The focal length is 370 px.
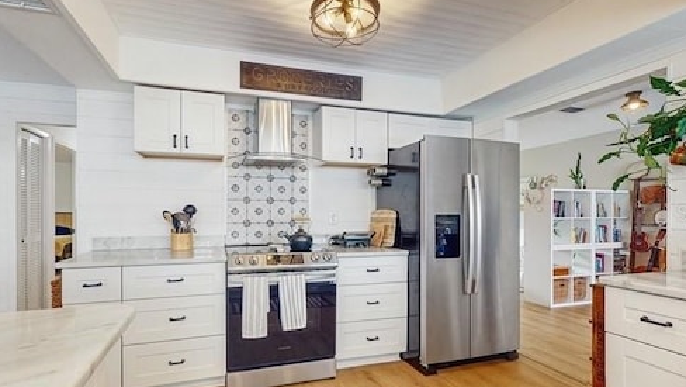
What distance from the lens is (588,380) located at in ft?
9.02

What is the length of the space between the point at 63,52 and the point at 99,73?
0.34 meters

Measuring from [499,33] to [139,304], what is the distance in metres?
3.16

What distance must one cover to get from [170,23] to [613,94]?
4.49 meters

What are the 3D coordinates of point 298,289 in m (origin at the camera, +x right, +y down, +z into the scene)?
(-0.33, 0.70, 2.64)

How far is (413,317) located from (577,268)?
365 centimetres

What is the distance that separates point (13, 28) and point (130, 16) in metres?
0.67

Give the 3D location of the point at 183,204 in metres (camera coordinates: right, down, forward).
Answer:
(-1.37, 0.10, 3.10)

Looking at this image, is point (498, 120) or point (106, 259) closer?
point (106, 259)

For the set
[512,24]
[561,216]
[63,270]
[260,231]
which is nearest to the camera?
[63,270]

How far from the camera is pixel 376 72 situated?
345 centimetres

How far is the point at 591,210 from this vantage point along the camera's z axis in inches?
216

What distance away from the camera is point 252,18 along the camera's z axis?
8.26 ft

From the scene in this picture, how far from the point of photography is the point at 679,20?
2056 mm

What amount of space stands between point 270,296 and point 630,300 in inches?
79.4

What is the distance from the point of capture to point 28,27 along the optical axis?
195 cm

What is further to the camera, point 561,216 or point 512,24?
point 561,216

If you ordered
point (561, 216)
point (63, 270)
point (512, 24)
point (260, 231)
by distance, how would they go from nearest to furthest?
point (63, 270)
point (512, 24)
point (260, 231)
point (561, 216)

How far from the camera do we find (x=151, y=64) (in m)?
2.74

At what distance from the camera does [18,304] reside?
10.5 feet

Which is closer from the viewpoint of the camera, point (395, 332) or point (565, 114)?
point (395, 332)

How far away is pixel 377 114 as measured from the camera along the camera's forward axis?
3472 mm

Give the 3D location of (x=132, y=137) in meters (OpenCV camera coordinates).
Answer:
(-1.72, -0.45, 2.96)
